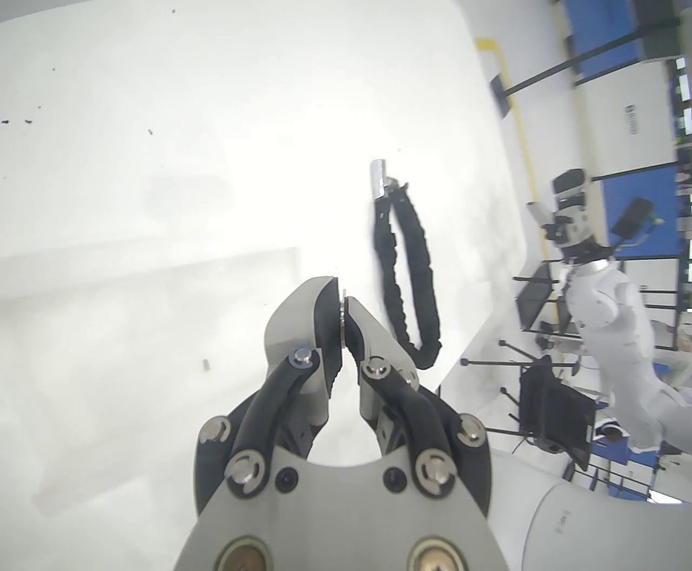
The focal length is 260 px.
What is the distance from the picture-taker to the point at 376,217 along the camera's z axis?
34.1 cm

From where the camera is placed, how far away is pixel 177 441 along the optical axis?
213 millimetres

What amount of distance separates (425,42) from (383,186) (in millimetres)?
293

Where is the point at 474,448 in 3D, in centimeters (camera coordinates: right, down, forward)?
(3.5, 4.0, 6.7)

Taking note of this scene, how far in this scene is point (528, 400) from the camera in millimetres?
1674

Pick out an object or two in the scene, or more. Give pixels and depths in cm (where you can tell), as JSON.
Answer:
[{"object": "chain lock", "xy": [427, 281]}, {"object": "key", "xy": [341, 318], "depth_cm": 11.9}]

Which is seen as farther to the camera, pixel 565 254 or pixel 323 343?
pixel 565 254

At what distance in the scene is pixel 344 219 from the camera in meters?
0.321

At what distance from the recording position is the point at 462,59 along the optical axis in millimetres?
460

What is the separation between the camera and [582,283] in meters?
0.442

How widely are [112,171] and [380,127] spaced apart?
1.029ft

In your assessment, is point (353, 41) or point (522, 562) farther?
point (522, 562)

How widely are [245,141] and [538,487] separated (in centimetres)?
67.8

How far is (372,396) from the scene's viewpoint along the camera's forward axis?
3.32 inches

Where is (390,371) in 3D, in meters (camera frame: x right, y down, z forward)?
(0.016, 0.025, 0.088)

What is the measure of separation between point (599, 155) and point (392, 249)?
488.0 centimetres

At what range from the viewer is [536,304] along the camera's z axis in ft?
7.884

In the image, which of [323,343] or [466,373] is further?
[466,373]
